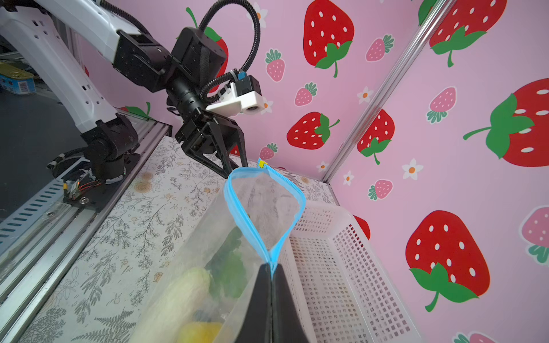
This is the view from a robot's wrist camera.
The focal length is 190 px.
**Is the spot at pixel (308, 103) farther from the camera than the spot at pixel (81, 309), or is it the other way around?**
the spot at pixel (308, 103)

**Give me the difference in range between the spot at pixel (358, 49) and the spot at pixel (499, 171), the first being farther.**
251 millimeters

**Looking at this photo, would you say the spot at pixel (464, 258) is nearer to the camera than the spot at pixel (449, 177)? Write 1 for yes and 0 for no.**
1

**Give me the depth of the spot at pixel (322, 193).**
833 millimeters

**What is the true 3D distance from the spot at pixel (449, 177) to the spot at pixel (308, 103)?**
480 millimeters

